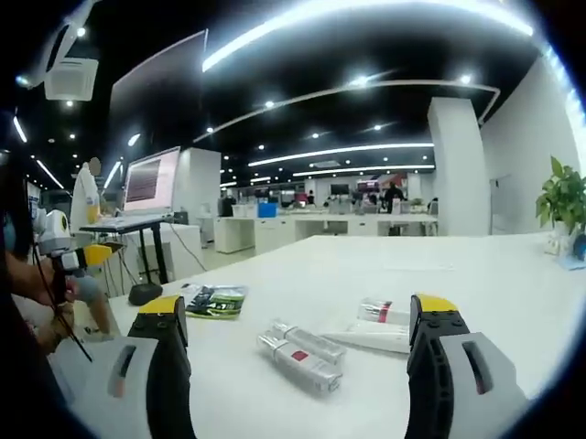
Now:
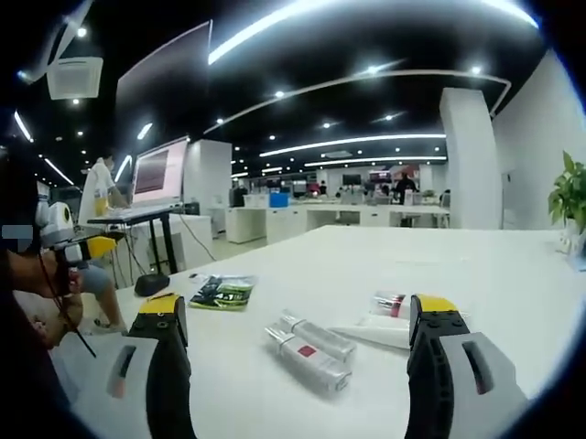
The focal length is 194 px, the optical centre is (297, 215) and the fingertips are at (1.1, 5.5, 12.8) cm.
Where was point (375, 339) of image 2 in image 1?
[363, 343]
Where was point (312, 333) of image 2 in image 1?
[304, 339]
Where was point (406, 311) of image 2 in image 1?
[394, 316]
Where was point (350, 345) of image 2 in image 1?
[340, 349]
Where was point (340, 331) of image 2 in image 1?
[329, 337]
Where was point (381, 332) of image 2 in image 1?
[369, 337]
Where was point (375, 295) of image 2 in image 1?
[363, 302]
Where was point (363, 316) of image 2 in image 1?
[352, 323]
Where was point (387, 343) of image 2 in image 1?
[376, 347]
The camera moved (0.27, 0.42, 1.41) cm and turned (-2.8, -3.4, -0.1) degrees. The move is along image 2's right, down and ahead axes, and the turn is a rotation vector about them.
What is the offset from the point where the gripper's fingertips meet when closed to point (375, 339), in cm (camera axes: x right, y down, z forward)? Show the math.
Same point in image 1: (363, 343)
Lens distortion: too large to triangulate
Depth by eye ≈ 19.6 cm
Right of the camera ≈ 10.0 cm
Down from the camera ≈ 15.9 cm
Offset = (right, down, depth) − fingertips = (10.0, 15.9, 19.6) − (1.1, 5.5, 12.8) = (8.9, 10.4, 6.8) cm
Would closing now pinch that exact spot? no
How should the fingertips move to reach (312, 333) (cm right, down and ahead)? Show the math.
Same point in image 1: (304, 339)
Lens distortion: too large to triangulate
Depth by eye ≈ 19.9 cm
Right of the camera ≈ 1.9 cm
Down from the camera ≈ 14.1 cm
Offset = (right, down, depth) − fingertips = (1.9, 14.1, 19.9) − (1.1, 5.5, 12.8) = (0.8, 8.6, 7.1) cm
Would closing now pinch that exact spot? no
